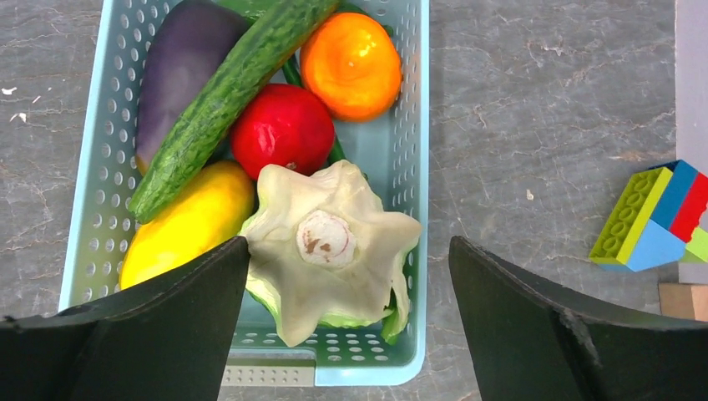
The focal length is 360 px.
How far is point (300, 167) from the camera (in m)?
0.246
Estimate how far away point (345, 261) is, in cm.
14.1
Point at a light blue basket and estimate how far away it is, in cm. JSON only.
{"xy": [414, 167], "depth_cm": 24.6}
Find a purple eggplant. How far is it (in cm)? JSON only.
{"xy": [179, 71], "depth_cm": 23.6}
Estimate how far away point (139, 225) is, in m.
0.258
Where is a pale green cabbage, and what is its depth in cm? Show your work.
Position in the image: (326, 292)
Endpoints: (250, 255), (411, 250)
Size in pixels = √((411 - 250)² + (255 - 250)²) = 161 px
Actual size ≈ 6.7 cm
Distance = focal length · actual size / size in pixels = 360 · 6.7 / 161 = 15.0 cm
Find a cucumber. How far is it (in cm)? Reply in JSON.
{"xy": [225, 92], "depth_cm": 22.1}
